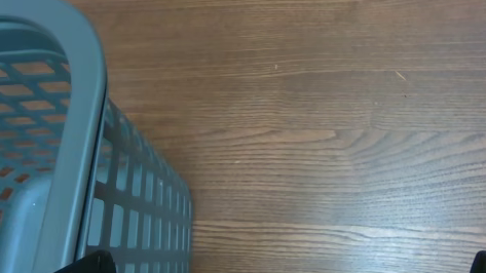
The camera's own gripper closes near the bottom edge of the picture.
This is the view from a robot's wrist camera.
- what sideways move puts the gripper in line with the grey basket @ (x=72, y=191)? Report lengths in millimetres. Digits only. Count left as positive.
= 96
- Given the gripper's current pointing direction, how far ahead of the fingertips is the grey basket? Report lengths in millimetres. Digits only.
= 55
